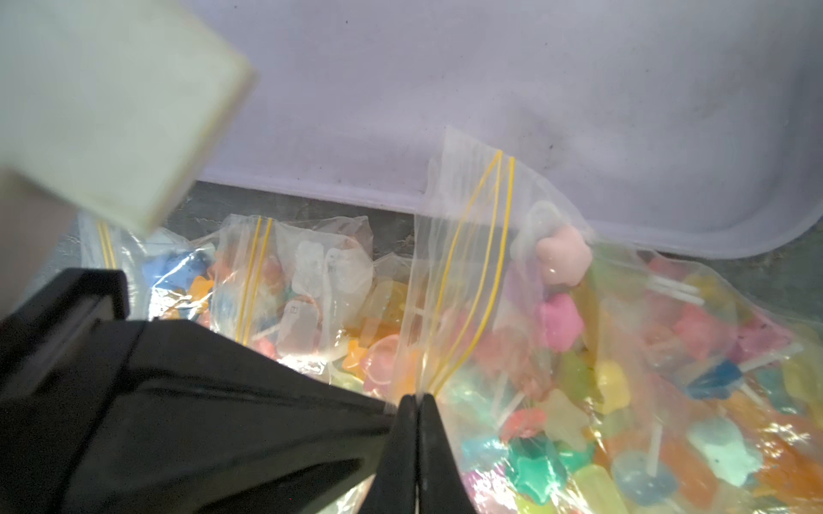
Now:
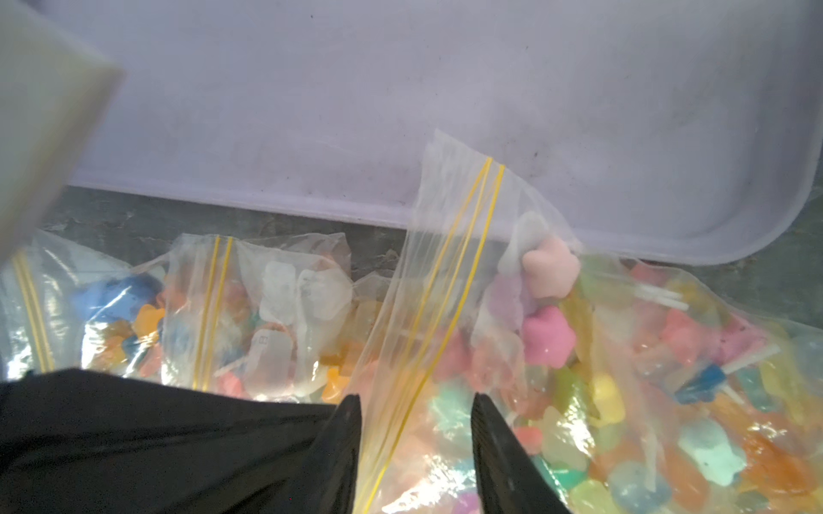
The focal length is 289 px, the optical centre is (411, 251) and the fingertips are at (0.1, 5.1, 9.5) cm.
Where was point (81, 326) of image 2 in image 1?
[147, 291]
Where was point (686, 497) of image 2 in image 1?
[693, 491]
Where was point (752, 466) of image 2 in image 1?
[770, 469]
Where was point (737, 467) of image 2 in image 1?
[751, 468]
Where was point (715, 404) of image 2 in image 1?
[731, 401]
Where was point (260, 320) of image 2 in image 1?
[292, 292]
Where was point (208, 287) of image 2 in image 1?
[250, 261]
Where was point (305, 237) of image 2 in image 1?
[333, 220]
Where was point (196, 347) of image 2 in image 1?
[238, 313]
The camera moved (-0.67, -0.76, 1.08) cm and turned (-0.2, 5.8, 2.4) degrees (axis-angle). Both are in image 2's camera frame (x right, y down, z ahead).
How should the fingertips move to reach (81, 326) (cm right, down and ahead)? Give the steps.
Same point in image 1: (147, 291)
Lens distortion: small, but non-square pixels can throw off triangulation
Depth ~ 16.5 cm
Right of the camera ~ -19.0 cm
Down from the camera ~ 4.0 cm
Offset = (right, down, depth) - fingertips = (-19.0, 4.0, 16.5) - (0.1, 5.1, 9.5) = (-19.1, -1.1, 7.0) cm
Between the fingers? no
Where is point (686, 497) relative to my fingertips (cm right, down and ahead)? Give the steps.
Same point in image 1: (693, 491)
Lens distortion: small
Corrected for the turn = (693, 491) rotated by (0.2, -5.8, -2.4) degrees = (649, 458)
Disparity in y = 458 - 497 = -39 px
Pixels from centre = 458 - 251 = 207 px
Depth = (focal length * move down - pixels from centre * move ahead) / disparity = (289 * (-0.76) - 207 * 1.08) / (-39) = (-219.64 - 223.56) / (-39) = -443.2 / (-39) = 11.4 cm
Right of the camera ~ 10.9 cm
Down from the camera ~ 9.1 cm
Offset = (right, down, depth) - fingertips = (10.9, 9.1, 11.4) - (0.1, 5.1, 9.5) = (10.8, 4.0, 1.9) cm
Between the fingers? no
